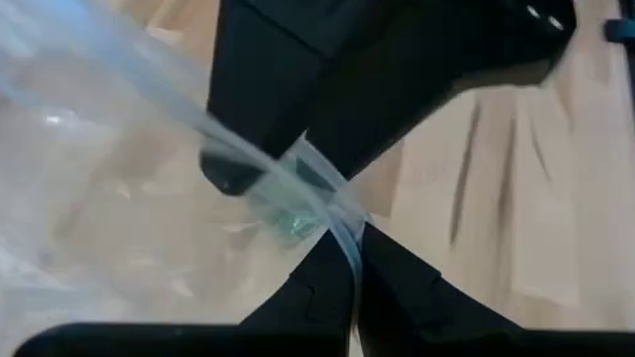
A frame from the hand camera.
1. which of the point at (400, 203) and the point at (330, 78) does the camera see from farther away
The point at (400, 203).
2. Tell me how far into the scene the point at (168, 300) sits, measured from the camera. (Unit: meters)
0.282 meters.
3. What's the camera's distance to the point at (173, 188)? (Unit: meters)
0.323 meters.
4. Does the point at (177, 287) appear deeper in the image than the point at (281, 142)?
Yes.
